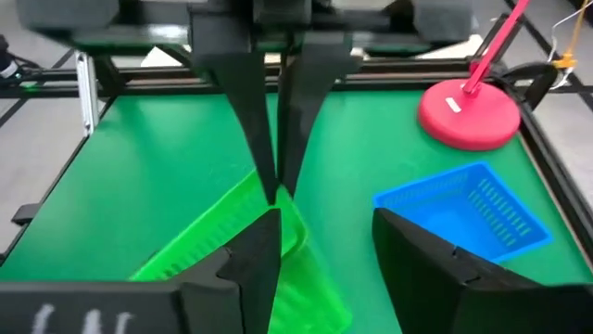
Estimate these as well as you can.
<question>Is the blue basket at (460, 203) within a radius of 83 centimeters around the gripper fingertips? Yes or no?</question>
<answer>yes</answer>
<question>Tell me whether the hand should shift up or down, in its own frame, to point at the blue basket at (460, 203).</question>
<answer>down</answer>
